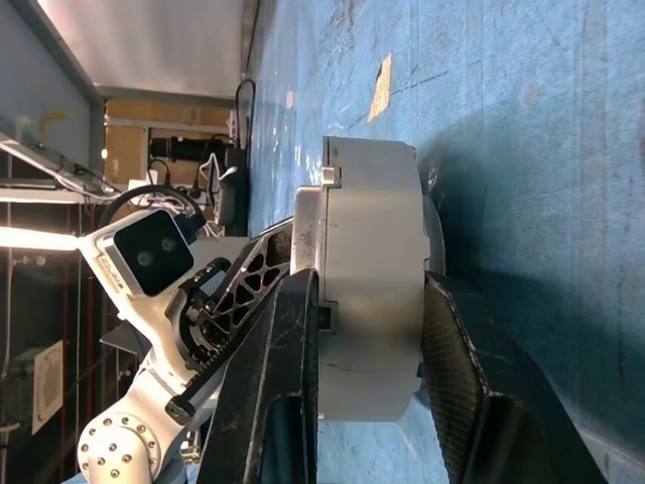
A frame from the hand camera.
**Question:** How much distance lies between point 486,40 and point 351,461, point to point, in cm?
**Answer:** 18.8 cm

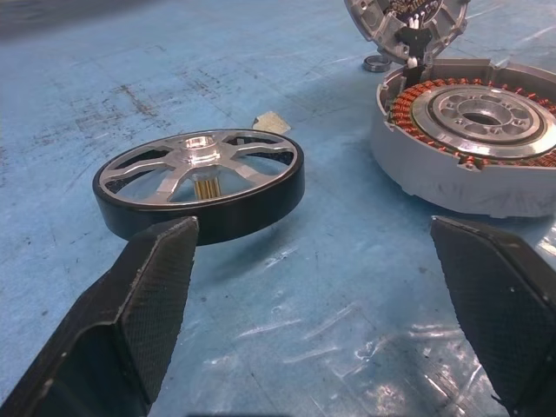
**Question:** How much distance lies between point 401,106 and point 73,76, point to point, in cm?
**Answer:** 24.7 cm

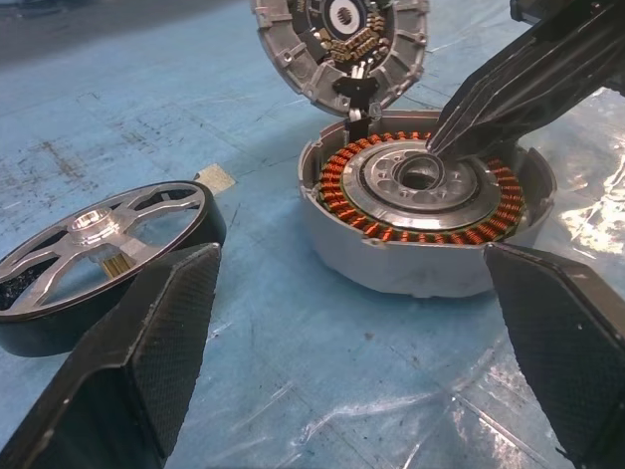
**Question:** How much distance lies between point 358,136 and point 465,50, point to point, in cm?
**Answer:** 20.2 cm

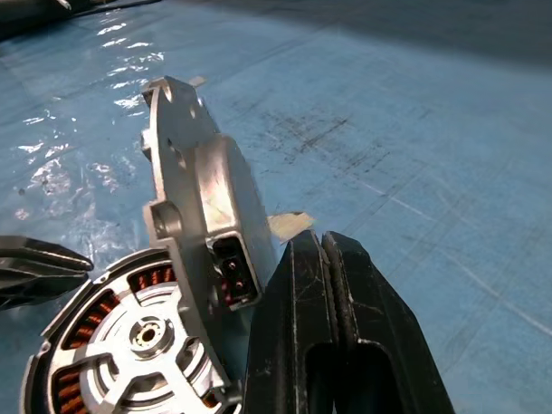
**Question:** How much distance lies between point 24,172 and point 71,120, point to point, in cm?
**Answer:** 8.9 cm

